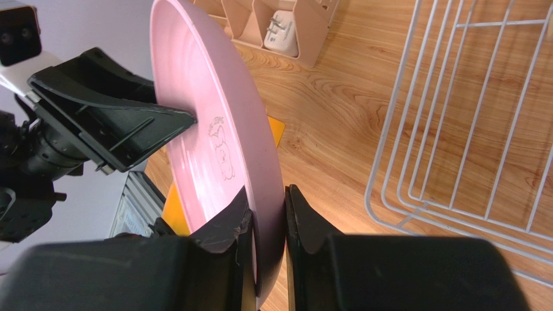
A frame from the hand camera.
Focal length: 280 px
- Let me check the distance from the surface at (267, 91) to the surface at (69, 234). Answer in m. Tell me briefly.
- Approximately 0.699 meters.
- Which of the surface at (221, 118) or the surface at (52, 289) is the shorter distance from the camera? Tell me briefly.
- the surface at (52, 289)
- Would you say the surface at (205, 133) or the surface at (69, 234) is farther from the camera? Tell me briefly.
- The surface at (69, 234) is further away.
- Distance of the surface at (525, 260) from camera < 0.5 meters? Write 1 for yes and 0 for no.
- 1
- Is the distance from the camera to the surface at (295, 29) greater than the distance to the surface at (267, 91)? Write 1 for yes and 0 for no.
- 0
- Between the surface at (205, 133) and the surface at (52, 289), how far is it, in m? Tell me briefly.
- My estimate is 0.191 meters.
